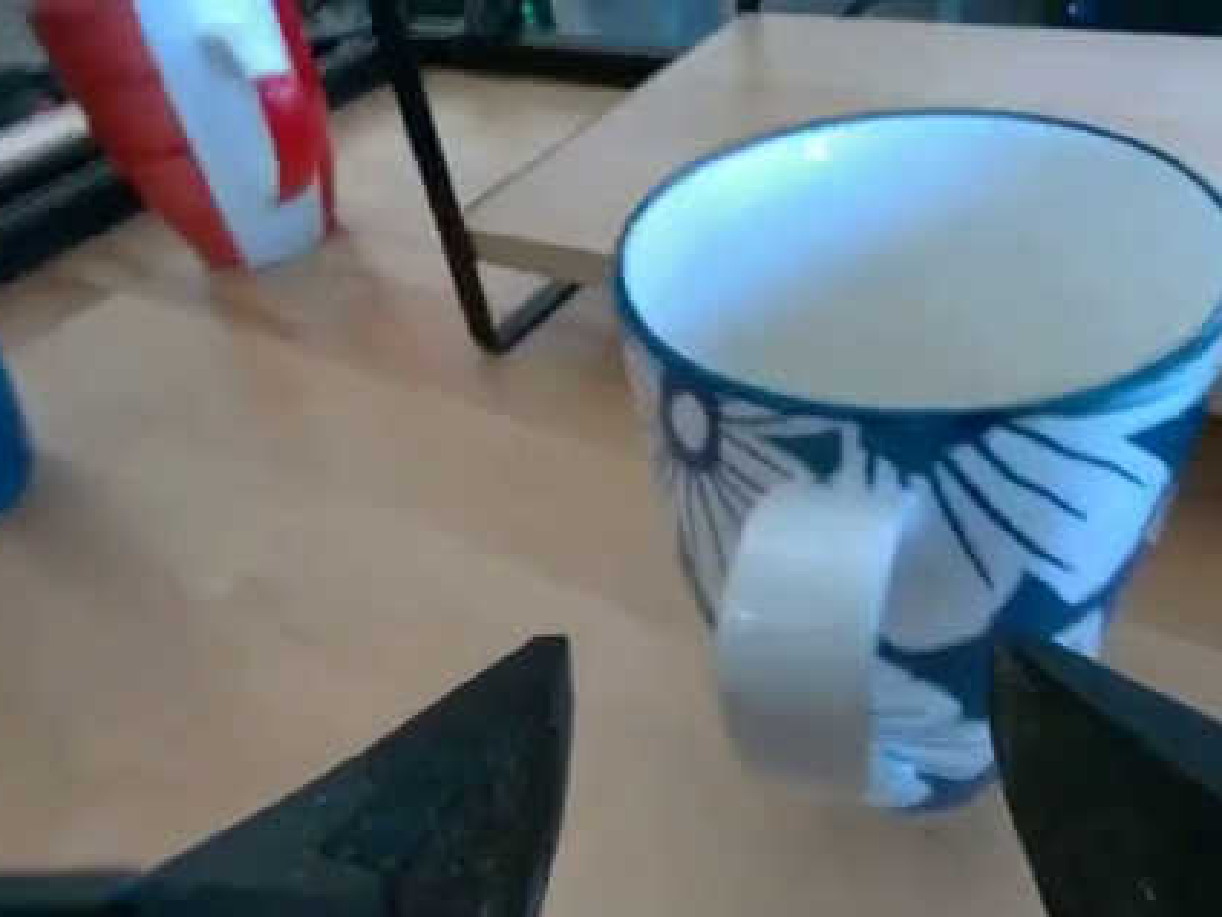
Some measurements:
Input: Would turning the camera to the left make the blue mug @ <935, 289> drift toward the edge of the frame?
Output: Yes
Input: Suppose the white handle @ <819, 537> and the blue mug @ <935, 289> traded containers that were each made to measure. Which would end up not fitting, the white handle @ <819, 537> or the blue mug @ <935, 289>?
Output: The blue mug
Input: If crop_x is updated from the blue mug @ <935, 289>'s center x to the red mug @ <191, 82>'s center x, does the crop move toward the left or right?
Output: Left
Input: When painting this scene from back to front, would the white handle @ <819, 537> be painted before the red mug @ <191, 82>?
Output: No
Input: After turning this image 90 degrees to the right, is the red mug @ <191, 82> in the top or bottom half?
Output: Top
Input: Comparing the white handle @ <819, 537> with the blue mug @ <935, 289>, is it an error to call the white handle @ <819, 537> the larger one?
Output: Yes
